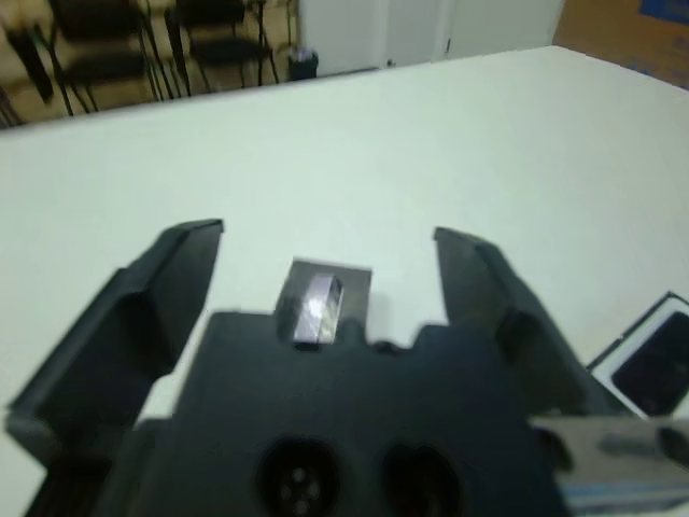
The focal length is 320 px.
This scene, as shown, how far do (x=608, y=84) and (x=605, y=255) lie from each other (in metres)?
0.548

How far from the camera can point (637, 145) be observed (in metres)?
0.401

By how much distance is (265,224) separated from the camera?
0.953 feet

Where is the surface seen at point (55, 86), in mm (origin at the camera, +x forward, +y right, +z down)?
(1905, -1684, -1072)

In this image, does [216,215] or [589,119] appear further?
[589,119]

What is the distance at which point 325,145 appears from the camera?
40.3 centimetres

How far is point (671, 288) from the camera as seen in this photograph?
0.770 feet

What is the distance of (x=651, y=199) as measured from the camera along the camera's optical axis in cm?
31.7

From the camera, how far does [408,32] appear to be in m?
2.610

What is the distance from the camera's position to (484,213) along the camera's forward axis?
300 mm

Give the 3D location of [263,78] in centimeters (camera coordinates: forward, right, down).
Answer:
(246.3, -50.9, -141.8)

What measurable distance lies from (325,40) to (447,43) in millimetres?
1036

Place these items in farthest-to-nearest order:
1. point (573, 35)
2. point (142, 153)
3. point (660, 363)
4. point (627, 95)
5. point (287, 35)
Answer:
point (287, 35)
point (573, 35)
point (627, 95)
point (142, 153)
point (660, 363)

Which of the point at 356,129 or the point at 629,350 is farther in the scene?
the point at 356,129

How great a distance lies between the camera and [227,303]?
22.8cm

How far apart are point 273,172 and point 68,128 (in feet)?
1.103

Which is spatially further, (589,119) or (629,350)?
(589,119)

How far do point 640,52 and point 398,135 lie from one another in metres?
1.970

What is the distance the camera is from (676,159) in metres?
0.378

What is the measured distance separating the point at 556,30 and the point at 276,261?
2.531m

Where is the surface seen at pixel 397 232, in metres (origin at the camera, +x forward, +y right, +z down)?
(0.283, 0.062, -0.025)

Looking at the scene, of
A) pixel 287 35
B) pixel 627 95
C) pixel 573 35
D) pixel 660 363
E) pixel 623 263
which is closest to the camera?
pixel 660 363

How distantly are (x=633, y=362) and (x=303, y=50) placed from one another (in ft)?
9.829
